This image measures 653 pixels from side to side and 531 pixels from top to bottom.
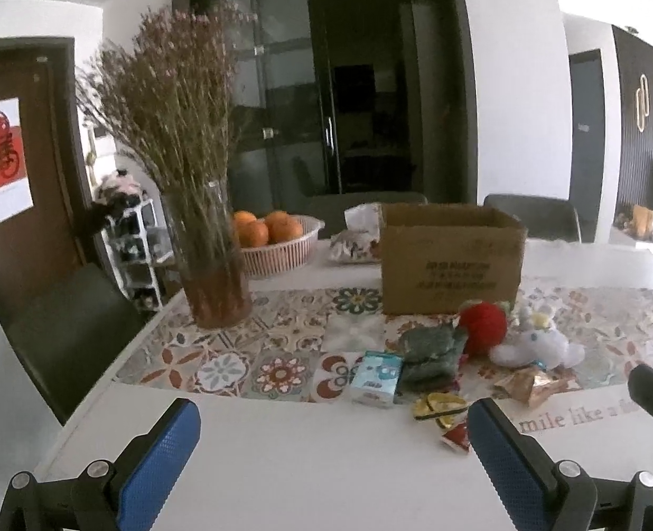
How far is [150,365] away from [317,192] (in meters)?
1.475

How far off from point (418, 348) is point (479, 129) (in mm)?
1474

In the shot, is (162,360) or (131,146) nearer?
(131,146)

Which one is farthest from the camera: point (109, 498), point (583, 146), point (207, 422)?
point (583, 146)

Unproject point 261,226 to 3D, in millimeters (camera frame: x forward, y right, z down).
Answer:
(687, -138, -85)

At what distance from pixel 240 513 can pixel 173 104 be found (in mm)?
502

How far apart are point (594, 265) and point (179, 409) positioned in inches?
36.21

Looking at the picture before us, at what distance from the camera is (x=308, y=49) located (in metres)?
1.473

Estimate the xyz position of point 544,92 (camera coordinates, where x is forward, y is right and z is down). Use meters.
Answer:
(1.261, 1.135, -0.973)

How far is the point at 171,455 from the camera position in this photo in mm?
81

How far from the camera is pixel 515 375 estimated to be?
0.332 metres

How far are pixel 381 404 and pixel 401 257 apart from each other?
0.729ft

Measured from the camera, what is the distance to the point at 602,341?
382mm

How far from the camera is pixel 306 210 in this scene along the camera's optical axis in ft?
3.031

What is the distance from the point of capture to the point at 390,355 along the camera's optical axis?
39.2 centimetres

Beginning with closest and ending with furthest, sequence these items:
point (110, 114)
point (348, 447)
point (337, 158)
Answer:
point (348, 447), point (110, 114), point (337, 158)

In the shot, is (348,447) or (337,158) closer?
(348,447)

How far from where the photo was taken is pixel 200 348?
0.492 meters

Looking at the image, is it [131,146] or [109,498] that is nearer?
[109,498]

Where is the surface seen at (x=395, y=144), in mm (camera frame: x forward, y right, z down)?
(1746, 386, -699)

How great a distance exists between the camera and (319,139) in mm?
1677

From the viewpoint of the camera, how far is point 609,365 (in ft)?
1.087

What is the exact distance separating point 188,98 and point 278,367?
40.9 cm
